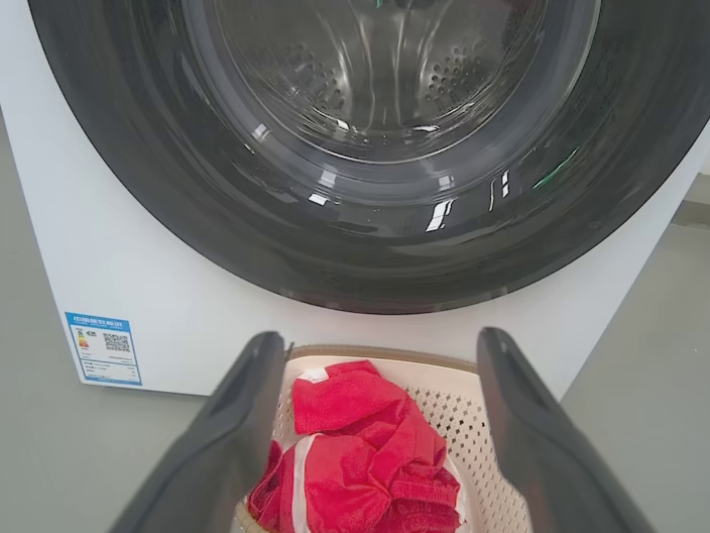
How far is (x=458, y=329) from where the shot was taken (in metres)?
0.52

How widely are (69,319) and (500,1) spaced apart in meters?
0.52

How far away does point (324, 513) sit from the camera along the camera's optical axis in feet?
1.32

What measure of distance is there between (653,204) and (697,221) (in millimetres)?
1058

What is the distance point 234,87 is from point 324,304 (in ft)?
0.66

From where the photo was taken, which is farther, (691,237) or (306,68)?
(691,237)

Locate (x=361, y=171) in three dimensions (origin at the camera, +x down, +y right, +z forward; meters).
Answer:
(-0.086, 0.007, 0.442)

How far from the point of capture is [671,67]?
31.9cm

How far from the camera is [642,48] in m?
0.32

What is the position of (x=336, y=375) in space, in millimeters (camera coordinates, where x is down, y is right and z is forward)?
(115, -19, 523)

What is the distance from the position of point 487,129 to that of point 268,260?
221mm

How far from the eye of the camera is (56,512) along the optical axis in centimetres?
48.9

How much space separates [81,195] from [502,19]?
38.5cm

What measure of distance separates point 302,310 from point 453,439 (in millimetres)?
243

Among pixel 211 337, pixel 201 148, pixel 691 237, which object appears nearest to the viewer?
pixel 201 148

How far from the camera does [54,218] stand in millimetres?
460

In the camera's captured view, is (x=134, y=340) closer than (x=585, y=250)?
No

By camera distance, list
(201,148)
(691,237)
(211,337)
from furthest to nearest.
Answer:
(691,237), (211,337), (201,148)

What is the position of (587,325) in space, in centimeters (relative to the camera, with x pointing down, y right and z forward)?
(6.4, 25.0, 51.4)

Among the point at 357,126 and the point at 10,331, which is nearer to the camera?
the point at 357,126

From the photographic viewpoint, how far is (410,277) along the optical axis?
0.43 metres

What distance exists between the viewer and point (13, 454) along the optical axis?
53.1 cm

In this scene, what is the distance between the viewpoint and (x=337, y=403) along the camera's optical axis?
49.8 cm
